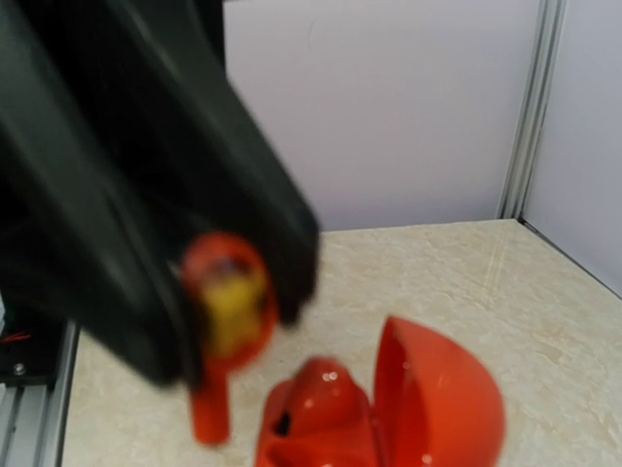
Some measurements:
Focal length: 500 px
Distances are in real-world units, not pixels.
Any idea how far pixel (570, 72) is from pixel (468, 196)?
28.1 cm.
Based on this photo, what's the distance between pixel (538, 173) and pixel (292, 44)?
50.4 cm.
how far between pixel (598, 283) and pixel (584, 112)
27.5 cm.
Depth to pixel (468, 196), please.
88.4 cm.
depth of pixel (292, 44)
67.2 cm.
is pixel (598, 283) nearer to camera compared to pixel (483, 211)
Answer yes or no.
Yes.
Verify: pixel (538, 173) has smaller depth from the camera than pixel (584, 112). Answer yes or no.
No.
